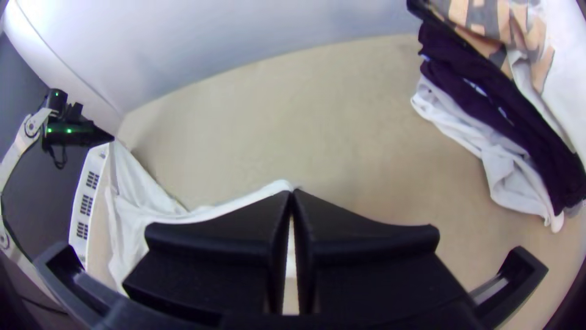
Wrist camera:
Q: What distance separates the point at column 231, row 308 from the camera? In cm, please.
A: 2.6 centimetres
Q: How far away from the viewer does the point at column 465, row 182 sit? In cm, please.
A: 17.7 centimetres
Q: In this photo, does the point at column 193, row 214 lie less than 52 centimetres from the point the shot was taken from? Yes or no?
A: Yes
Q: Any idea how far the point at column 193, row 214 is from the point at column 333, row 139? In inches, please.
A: 9.2 inches
